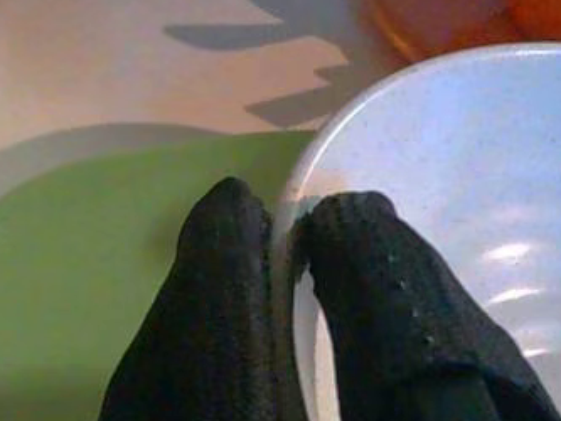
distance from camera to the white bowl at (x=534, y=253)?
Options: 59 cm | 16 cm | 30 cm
16 cm
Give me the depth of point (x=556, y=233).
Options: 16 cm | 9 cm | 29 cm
16 cm
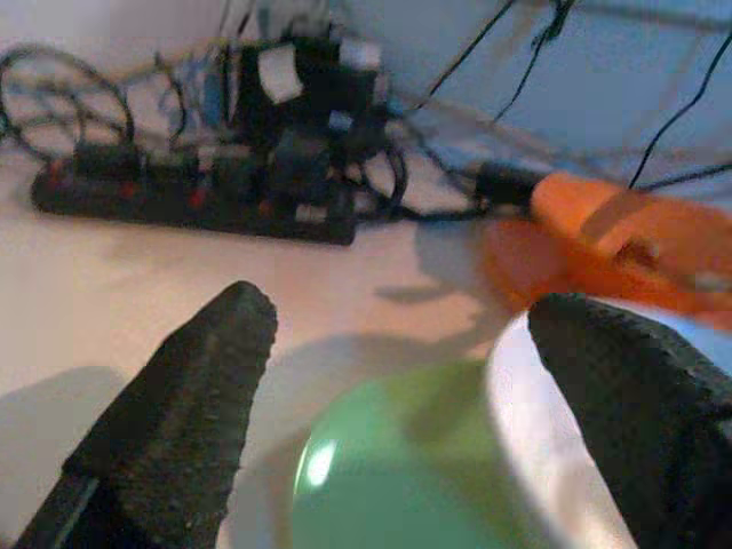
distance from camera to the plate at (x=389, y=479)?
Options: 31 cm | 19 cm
19 cm
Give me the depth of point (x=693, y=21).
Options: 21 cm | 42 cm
42 cm
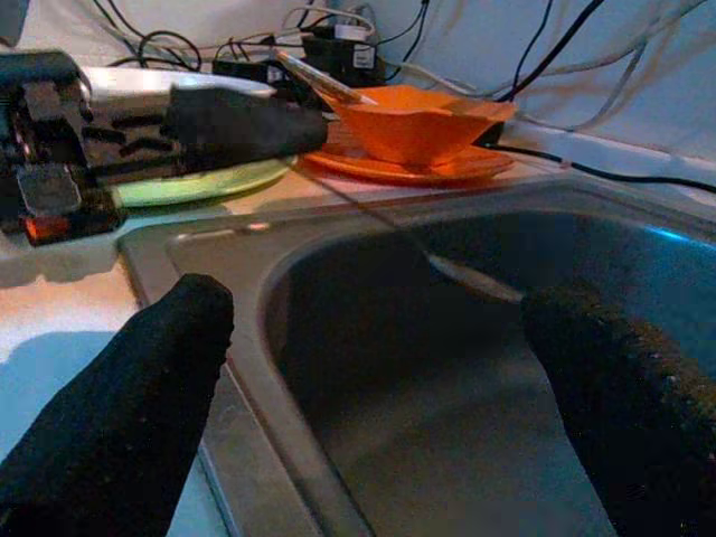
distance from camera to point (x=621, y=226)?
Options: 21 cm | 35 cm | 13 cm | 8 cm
35 cm
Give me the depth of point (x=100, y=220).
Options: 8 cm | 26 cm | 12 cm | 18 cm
18 cm
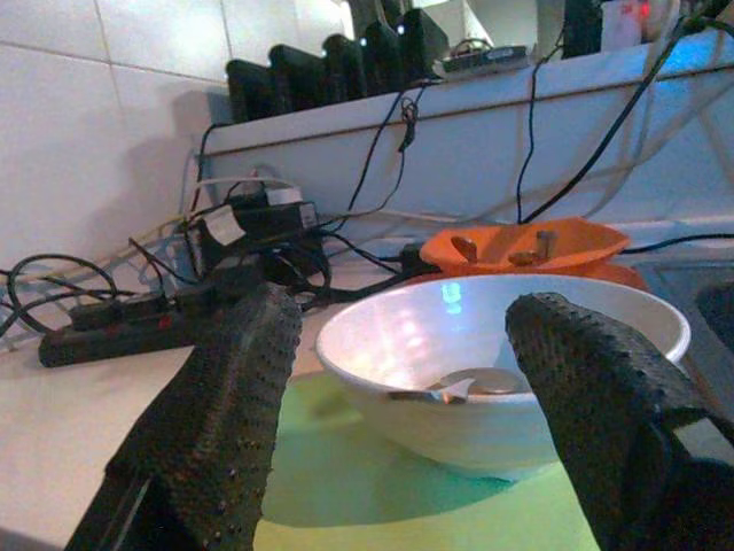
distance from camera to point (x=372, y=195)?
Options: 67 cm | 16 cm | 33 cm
67 cm
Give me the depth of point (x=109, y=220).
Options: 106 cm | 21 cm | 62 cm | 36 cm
62 cm
